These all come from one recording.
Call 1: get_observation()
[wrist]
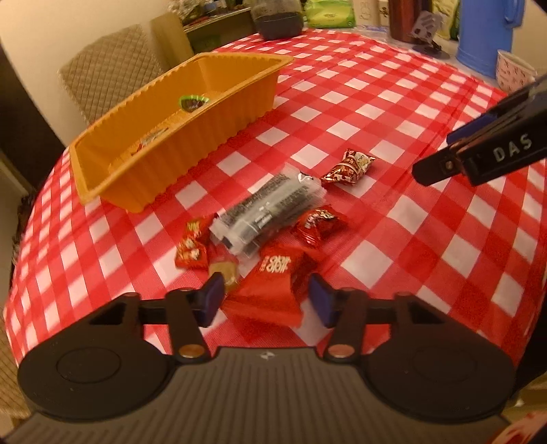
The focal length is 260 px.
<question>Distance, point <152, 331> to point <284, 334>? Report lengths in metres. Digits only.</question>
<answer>0.103</answer>
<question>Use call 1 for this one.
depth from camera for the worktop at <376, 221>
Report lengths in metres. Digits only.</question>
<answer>0.186</answer>
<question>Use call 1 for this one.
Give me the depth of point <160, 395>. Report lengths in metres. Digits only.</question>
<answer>0.042</answer>
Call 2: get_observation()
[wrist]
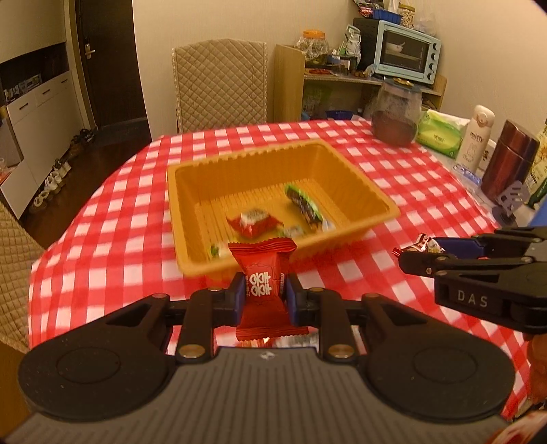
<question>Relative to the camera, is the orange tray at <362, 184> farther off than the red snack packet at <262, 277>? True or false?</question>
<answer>true</answer>
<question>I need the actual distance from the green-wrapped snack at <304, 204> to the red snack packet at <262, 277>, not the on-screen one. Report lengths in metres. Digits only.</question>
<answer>0.237</answer>
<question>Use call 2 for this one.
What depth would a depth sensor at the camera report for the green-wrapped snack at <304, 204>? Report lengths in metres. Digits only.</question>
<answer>0.367</answer>
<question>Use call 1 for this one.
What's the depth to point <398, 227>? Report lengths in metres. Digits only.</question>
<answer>0.178</answer>
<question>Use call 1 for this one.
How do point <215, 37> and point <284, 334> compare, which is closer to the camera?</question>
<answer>point <284, 334></answer>
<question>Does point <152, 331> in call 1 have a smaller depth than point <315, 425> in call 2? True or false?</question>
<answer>false</answer>
